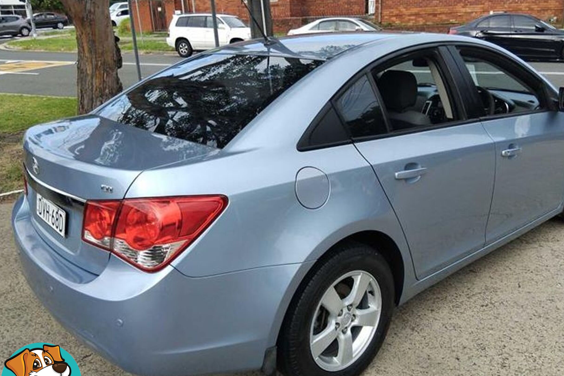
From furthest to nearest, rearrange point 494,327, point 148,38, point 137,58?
point 148,38, point 137,58, point 494,327

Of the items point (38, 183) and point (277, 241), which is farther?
point (38, 183)

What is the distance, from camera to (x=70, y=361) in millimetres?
2828

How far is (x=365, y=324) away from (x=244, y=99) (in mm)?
1210

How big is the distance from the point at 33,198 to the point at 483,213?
2416mm

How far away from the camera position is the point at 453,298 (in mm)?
3261

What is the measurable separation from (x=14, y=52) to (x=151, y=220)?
1058 inches

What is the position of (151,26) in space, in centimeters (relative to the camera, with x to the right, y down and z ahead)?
(-876, -1087, 3667)

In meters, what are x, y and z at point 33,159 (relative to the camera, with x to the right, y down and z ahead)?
(-1.11, -0.13, 2.48)

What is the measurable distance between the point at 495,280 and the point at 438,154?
1227mm

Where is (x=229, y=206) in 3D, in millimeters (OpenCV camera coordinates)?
(-193, 69, 1980)

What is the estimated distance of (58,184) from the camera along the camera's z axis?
2250 mm

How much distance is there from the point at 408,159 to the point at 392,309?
0.77 metres

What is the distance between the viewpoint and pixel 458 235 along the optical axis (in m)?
2.97

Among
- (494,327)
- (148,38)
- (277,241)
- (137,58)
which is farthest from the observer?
(148,38)

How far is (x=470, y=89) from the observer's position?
3048mm

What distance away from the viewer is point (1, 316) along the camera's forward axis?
10.7 ft

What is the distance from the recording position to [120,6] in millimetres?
40408

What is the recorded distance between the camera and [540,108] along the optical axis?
3.51 m

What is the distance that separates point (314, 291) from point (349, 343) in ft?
1.43

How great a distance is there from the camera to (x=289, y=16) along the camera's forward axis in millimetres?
26455

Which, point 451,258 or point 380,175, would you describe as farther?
point 451,258

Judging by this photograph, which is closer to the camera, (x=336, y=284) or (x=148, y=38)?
(x=336, y=284)
